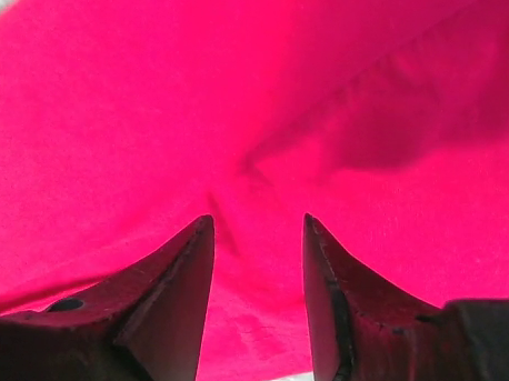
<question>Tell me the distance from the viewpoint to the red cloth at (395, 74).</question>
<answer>5.6 inches</answer>
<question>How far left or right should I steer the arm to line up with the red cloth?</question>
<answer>right 1.8 inches</answer>
